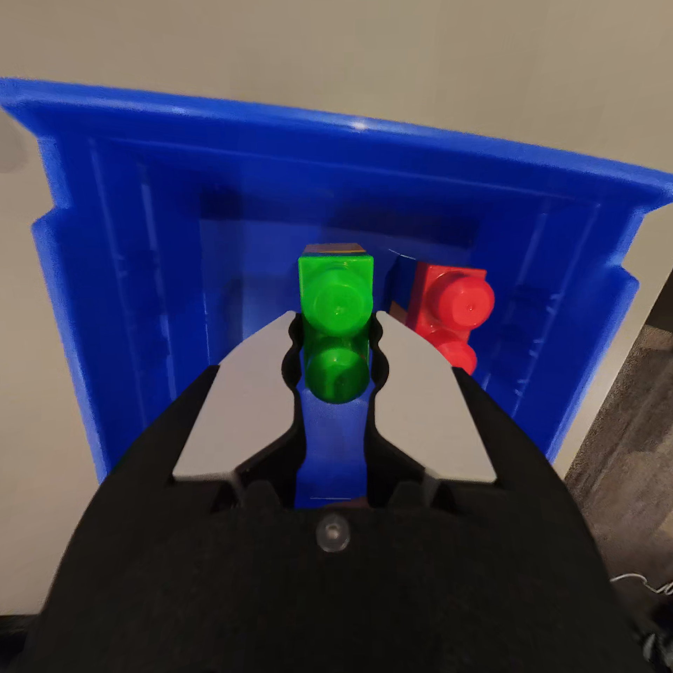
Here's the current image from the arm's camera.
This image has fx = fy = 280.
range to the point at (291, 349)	100 millimeters.
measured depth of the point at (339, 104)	164 millimeters.
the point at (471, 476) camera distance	62 millimeters.
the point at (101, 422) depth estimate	115 millimeters.
